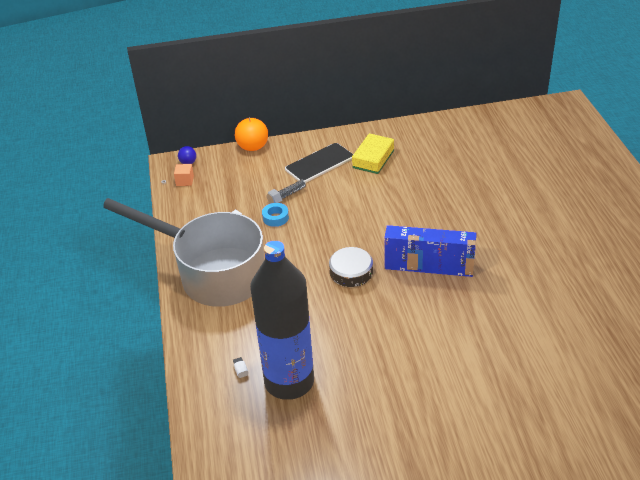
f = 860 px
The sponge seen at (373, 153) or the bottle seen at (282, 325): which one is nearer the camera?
bottle
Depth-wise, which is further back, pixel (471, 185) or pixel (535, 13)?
pixel (535, 13)
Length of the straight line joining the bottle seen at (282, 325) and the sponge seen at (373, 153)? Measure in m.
0.69
